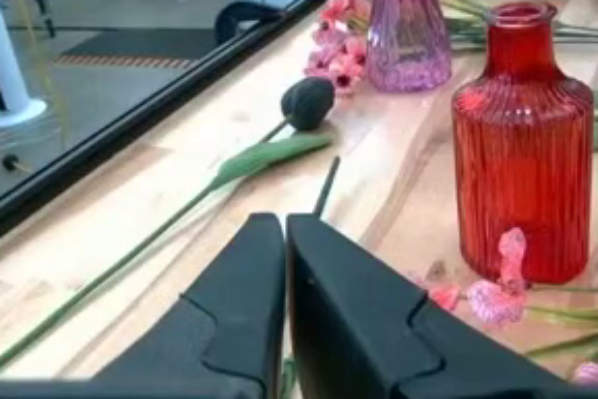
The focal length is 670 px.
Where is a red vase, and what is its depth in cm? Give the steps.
Pixel: (522, 110)
Opposite edges: (523, 3), (523, 273)
Span in pixels = 273 - 3 = 270 px
True span ≈ 11.7 cm
Depth = focal length × true span / span in pixels = 670 × 11.7 / 270 = 29.0 cm
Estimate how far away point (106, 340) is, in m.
0.33
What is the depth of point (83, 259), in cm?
40.4
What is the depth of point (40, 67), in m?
3.63
